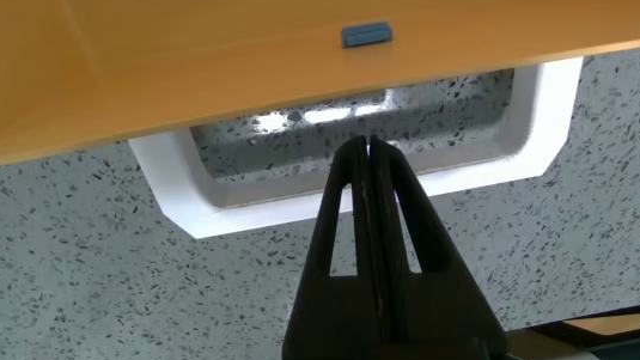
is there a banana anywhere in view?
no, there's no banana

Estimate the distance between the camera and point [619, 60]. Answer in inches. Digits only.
6.2

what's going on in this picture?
a black gripper points toward a white-rimmed, tray-like object on a speckled grey surface, partly covered by an orange-brown panel with a small blue-grey piece on it.

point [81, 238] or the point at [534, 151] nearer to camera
point at [534, 151]

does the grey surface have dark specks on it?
yes, it's covered in dark specks.

